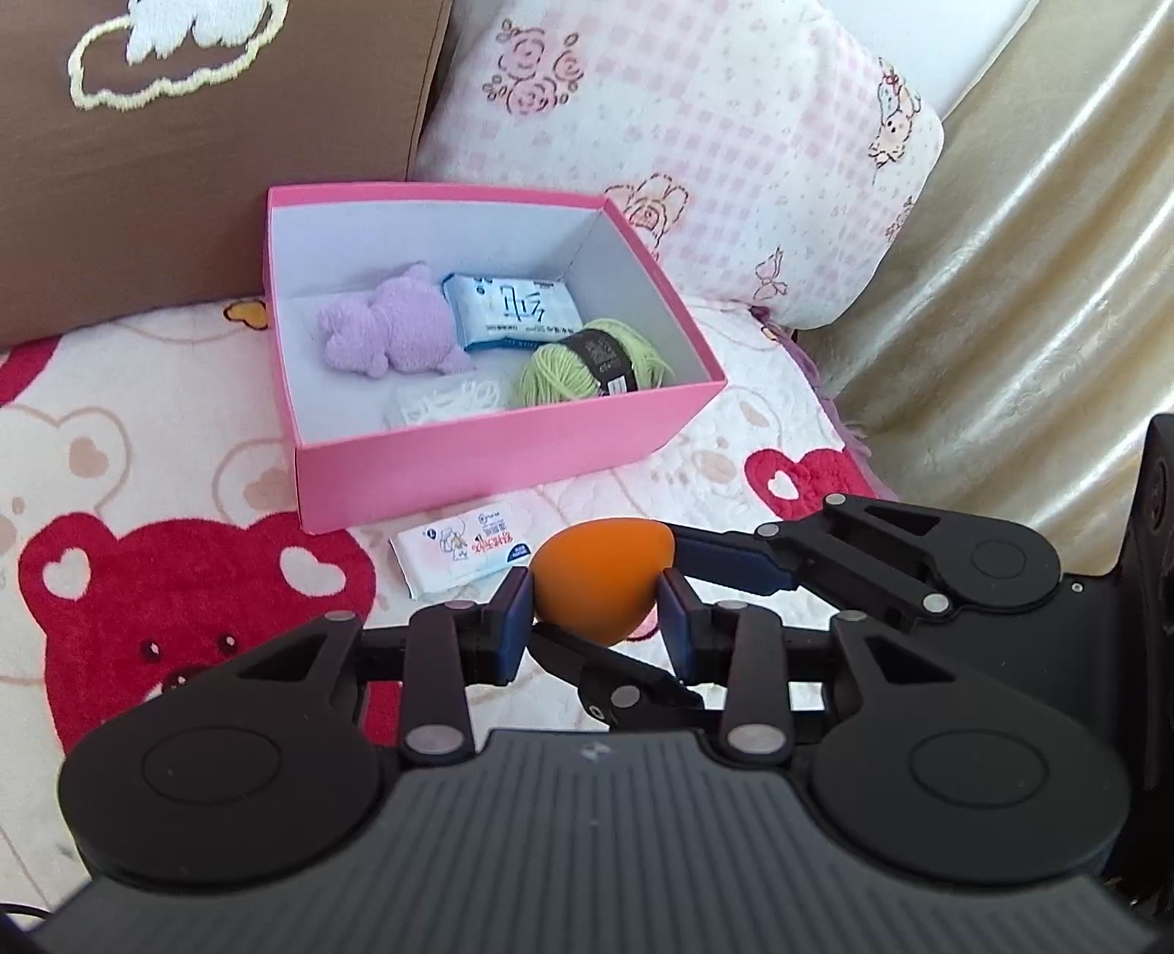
A list sorted from nearest to farthest from the camera puts the white wet-wipe pack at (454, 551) before the orange teardrop makeup sponge. Is that order wrong or correct?
=> wrong
If the orange teardrop makeup sponge gets picked up only if it is not farther from the camera than the white wet-wipe pack, does the orange teardrop makeup sponge get picked up?
=> yes
